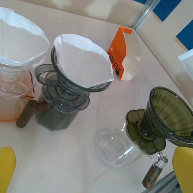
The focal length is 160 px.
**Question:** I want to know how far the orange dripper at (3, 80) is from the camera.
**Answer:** 25.3 centimeters

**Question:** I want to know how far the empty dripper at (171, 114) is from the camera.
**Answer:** 30.6 centimeters

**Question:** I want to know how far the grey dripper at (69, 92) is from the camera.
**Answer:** 26.2 centimeters

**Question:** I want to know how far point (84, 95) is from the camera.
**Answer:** 31.0 centimeters

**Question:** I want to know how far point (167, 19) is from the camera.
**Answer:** 81.3 centimeters

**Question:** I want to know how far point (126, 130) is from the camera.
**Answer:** 29.6 centimeters

